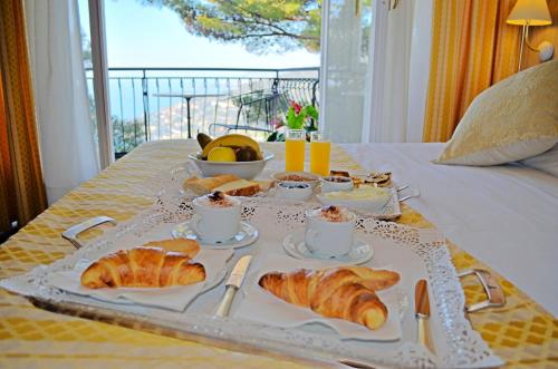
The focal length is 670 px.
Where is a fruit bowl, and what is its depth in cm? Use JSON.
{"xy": [231, 166], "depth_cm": 152.4}
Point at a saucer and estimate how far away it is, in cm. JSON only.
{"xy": [349, 258], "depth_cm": 102.9}
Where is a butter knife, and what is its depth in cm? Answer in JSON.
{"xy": [423, 314], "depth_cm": 85.3}
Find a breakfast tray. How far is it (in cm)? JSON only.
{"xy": [270, 193], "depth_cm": 144.5}
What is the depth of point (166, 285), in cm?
89.5
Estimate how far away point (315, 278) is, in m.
0.872
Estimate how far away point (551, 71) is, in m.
1.915
